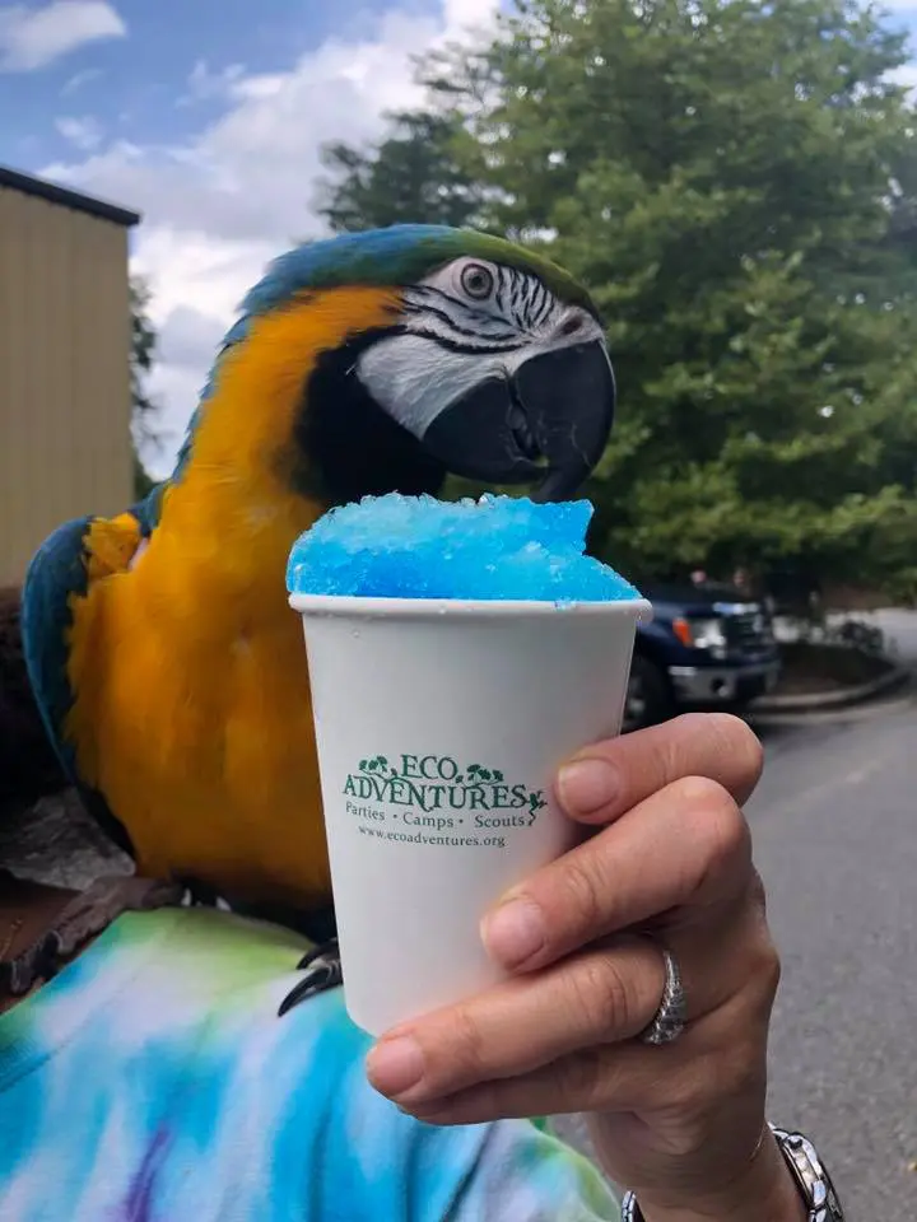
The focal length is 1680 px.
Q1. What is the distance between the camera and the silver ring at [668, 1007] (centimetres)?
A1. 43.4 cm

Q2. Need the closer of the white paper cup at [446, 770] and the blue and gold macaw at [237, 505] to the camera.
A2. the white paper cup

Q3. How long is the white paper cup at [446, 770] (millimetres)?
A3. 111 mm

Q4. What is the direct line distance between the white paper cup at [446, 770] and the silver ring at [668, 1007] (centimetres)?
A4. 8.9 cm

